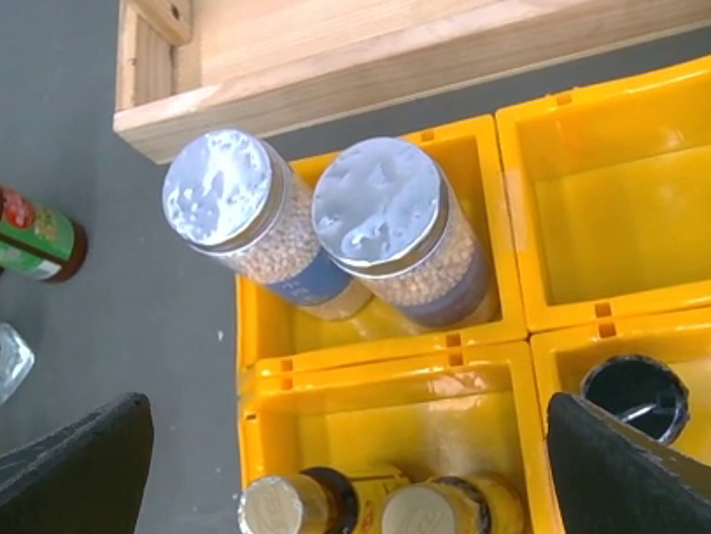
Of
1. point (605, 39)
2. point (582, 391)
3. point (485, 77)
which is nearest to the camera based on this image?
point (582, 391)

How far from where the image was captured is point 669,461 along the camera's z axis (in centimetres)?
10.1

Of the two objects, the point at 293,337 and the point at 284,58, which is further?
the point at 284,58

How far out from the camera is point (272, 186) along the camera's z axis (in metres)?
0.304

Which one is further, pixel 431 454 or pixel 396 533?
pixel 431 454

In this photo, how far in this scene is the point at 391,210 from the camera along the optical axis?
0.912 ft

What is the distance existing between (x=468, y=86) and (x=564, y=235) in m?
0.123

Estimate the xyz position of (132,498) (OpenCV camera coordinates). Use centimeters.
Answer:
(-4.4, 4.6, 13.3)

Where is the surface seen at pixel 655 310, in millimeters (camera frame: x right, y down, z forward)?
(133, 19, 300)

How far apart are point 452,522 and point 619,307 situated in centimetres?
13.3

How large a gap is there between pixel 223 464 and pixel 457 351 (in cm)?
19.4

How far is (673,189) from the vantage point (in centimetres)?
38.9

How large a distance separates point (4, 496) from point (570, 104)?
0.320 metres

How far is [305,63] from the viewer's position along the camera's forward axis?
440 mm

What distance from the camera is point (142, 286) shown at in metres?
0.499

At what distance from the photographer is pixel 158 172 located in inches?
20.71

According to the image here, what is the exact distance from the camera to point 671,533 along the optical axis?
0.087 m

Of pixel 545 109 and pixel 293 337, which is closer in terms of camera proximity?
pixel 545 109

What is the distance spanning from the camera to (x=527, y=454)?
30.1 centimetres

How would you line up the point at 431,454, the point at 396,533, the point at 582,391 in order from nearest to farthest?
the point at 396,533 → the point at 582,391 → the point at 431,454

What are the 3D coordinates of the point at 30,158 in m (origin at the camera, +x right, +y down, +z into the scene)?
(-0.269, -0.089, 0.577)

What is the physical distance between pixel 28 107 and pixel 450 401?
44.4 centimetres

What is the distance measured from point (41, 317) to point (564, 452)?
1.578 ft
